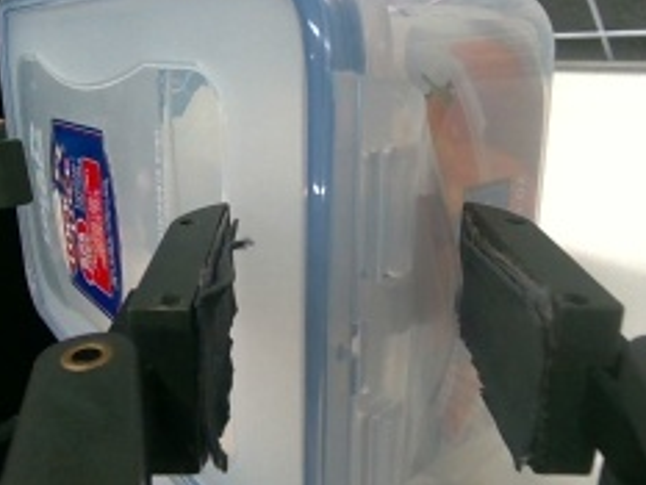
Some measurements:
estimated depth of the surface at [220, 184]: 4.7 inches
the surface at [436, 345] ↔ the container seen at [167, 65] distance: 3.5 inches
